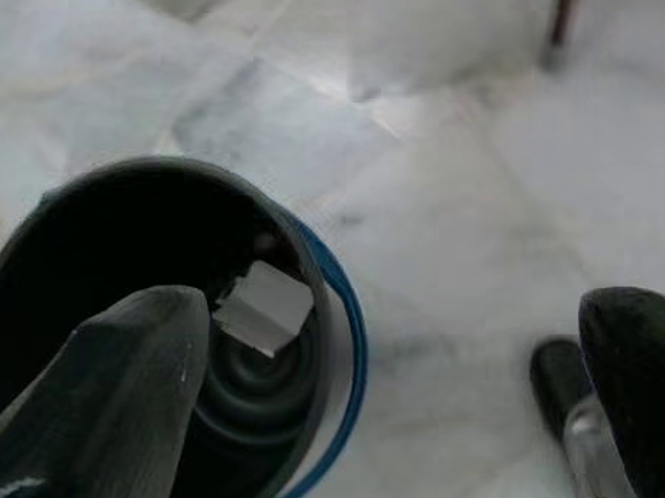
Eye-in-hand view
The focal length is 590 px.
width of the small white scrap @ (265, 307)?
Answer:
My estimate is 0.095 metres.
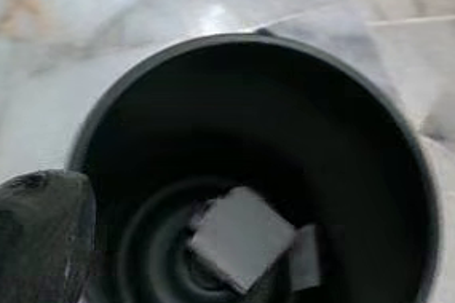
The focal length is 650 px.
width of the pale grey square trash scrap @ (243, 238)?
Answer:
My estimate is 0.098 metres.
